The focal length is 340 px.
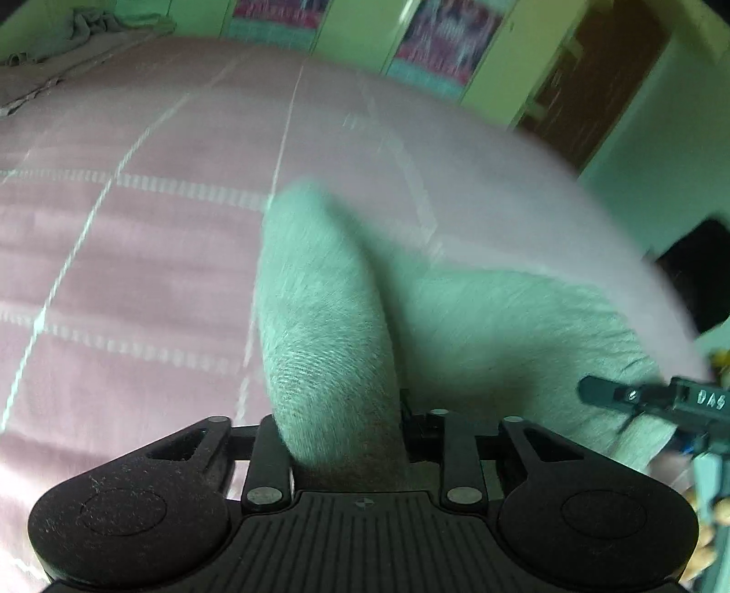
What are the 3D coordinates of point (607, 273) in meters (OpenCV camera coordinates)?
(0.471, -0.076, 0.537)

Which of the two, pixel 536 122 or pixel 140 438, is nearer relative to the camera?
pixel 140 438

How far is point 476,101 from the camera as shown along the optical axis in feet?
4.897

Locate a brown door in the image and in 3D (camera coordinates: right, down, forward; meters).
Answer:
(607, 77), at (1.800, -1.748, 1.562)

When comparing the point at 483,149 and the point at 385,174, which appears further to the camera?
the point at 483,149

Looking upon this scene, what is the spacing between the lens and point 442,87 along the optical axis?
1.428 m

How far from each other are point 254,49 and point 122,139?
0.707m

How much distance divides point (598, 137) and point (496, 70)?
1.445m

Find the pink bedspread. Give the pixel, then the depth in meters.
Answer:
(137, 273), 0.229 meters

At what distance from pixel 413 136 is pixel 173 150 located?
429 millimetres

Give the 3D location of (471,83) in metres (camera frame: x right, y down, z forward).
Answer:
(0.552, -1.184, 1.404)

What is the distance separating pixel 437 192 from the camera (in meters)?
0.456

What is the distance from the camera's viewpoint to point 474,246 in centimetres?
40.2

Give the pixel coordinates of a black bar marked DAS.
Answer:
(656, 401)

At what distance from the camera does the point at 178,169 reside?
0.315 m

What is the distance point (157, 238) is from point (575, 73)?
269.2 centimetres

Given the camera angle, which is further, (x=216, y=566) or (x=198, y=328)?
(x=198, y=328)

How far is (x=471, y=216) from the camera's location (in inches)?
17.57

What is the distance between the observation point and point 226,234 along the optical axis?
28.3 centimetres

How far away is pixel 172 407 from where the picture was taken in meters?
0.187

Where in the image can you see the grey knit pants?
(320, 297)

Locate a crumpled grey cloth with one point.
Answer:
(68,28)
